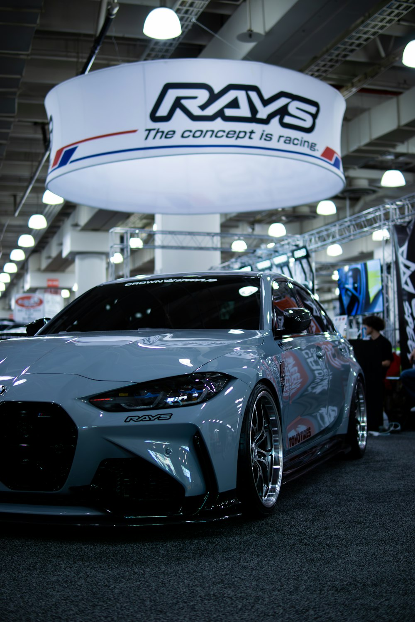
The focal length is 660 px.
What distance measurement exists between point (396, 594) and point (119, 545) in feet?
3.89

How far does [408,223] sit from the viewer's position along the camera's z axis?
1055 cm

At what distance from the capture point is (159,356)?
121 inches

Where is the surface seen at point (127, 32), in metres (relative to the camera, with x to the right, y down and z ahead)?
(-1.21, -4.21, 10.04)

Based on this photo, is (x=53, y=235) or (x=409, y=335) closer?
(x=409, y=335)

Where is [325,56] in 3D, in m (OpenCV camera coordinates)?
(1.81, -3.91, 10.20)

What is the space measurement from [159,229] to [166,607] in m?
12.1

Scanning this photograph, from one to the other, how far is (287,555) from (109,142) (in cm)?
533

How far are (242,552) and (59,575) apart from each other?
76cm

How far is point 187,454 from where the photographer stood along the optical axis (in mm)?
2793

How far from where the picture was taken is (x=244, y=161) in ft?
32.0

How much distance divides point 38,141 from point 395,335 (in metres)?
10.4

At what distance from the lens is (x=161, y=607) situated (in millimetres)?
2158

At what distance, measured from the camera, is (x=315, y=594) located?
7.45 feet

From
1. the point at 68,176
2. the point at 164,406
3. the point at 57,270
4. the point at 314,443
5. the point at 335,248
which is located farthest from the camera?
the point at 57,270

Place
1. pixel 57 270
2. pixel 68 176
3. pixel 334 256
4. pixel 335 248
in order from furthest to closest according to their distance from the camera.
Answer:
pixel 57 270 > pixel 334 256 > pixel 335 248 > pixel 68 176

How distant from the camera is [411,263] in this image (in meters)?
10.2

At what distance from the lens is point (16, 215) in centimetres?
2228

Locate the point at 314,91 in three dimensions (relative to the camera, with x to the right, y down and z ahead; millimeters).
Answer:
(1189, -2440, 7355)

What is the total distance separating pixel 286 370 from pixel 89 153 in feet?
14.1

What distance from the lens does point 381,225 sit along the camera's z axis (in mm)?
12094

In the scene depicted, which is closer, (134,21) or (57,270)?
(134,21)

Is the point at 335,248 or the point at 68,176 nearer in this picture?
the point at 68,176
